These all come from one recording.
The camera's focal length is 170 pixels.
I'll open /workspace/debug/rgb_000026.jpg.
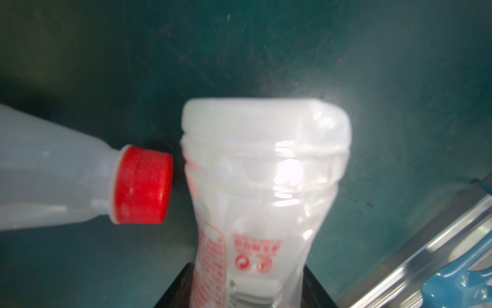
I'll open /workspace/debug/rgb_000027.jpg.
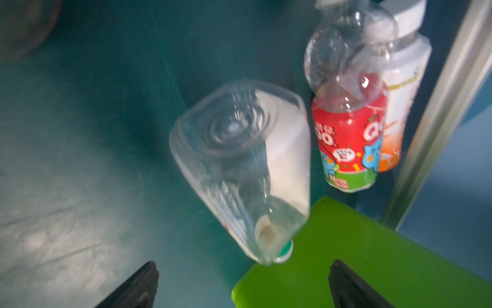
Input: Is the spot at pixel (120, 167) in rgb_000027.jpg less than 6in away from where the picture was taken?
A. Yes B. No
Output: A. Yes
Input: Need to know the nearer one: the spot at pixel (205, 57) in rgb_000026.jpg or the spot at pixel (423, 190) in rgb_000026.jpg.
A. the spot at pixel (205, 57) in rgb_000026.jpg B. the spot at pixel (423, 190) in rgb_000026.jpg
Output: A. the spot at pixel (205, 57) in rgb_000026.jpg
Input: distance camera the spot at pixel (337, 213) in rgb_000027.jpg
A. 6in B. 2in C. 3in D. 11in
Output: D. 11in
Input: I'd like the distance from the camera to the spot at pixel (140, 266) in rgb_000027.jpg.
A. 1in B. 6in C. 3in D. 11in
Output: B. 6in
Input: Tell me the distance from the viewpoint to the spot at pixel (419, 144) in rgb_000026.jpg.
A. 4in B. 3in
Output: A. 4in
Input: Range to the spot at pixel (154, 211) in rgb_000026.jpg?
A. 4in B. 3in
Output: B. 3in
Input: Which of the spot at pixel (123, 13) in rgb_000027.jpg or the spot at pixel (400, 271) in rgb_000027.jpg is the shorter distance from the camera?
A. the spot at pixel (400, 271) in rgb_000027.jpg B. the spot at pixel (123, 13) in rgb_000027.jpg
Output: B. the spot at pixel (123, 13) in rgb_000027.jpg
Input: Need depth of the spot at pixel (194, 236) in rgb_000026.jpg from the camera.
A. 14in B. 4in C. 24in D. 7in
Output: B. 4in
